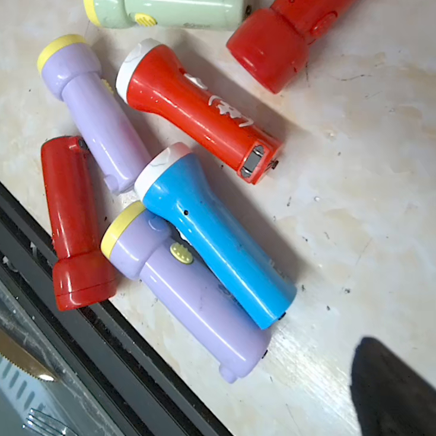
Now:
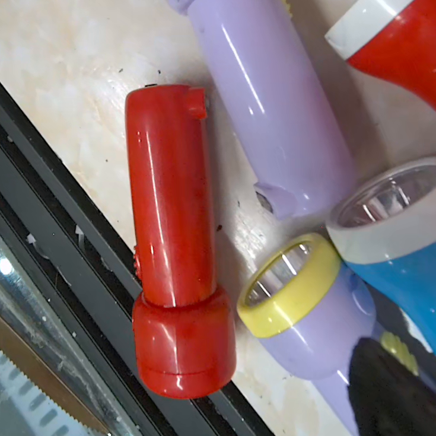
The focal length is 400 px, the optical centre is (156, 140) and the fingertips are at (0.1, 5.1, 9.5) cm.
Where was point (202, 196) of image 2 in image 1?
[83, 196]
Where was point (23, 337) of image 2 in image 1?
[1, 327]
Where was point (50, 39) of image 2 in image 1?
[9, 131]
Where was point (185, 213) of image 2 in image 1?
[72, 202]
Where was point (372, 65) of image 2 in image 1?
[135, 103]
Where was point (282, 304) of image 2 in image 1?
[111, 231]
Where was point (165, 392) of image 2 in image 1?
[67, 307]
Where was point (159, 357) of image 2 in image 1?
[63, 287]
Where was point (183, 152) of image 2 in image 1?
[68, 169]
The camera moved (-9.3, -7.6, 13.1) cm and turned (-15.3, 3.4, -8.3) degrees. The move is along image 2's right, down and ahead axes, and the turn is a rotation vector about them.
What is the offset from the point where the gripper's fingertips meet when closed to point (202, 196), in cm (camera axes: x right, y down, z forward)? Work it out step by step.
Same point in image 1: (83, 196)
Lens distortion: small
Without the rotation = (83, 196) rotated by (15.3, -3.4, 8.3) degrees = (58, 76)
Parallax in x = 58 − 202 = -144 px
Pixels from centre = 58 − 156 = -98 px
Depth = (focal length × move right − pixels from centre × move ahead) / parallax = (400 × (-9.3) − (-98) × 13.1) / (-144) = (-3720 − (-1283.8)) / (-144) = -2436.2 / (-144) = 16.9 cm
Right of the camera ≈ 1.9 cm
Down from the camera ≈ 2.2 cm
Offset = (right, down, depth) − fingertips = (1.9, 2.2, 16.9) − (0.1, 5.1, 9.5) = (1.8, -2.9, 7.4) cm
Is that point where the fingertips would close? no
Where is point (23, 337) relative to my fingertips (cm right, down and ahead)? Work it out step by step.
Same point in image 1: (1, 327)
Lens distortion: small
Without the rotation = (1, 327) rotated by (15.3, -3.4, 8.3) degrees = (-31, 188)
Parallax in y = 188 − 337 = -149 px
Pixels from centre = 188 − 140 = 48 px
Depth = (focal length × move down − pixels from centre × move ahead) / parallax = (400 × (-7.6) − 48 × 13.1) / (-149) = (-3040 − 628.8) / (-149) = -3668.8 / (-149) = 24.6 cm
Right of the camera ≈ -8.2 cm
Down from the camera ≈ 11.3 cm
Offset = (right, down, depth) − fingertips = (-8.2, 11.3, 24.6) − (0.1, 5.1, 9.5) = (-8.3, 6.2, 15.1) cm
Is that point where the fingertips would close? no
